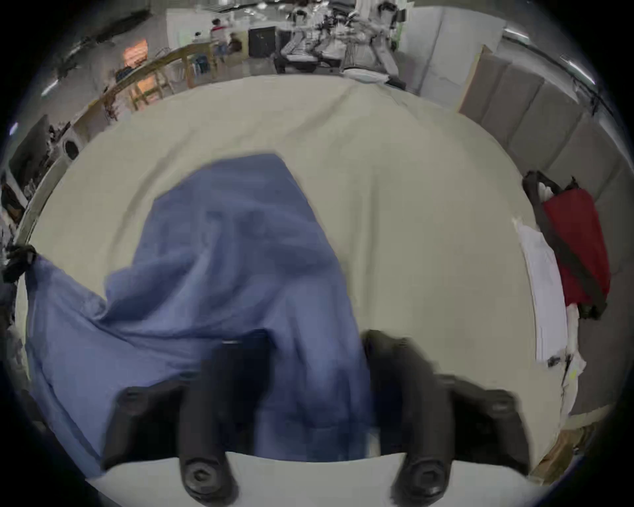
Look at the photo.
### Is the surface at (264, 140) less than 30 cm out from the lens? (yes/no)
Yes.

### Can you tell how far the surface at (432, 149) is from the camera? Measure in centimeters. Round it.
21

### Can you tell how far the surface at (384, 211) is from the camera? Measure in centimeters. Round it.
15

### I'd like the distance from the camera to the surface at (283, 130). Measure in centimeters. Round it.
19

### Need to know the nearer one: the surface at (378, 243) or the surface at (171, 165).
surface at (378, 243)

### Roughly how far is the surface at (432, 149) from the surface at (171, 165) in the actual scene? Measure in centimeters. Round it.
34

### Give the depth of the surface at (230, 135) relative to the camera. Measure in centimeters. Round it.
19

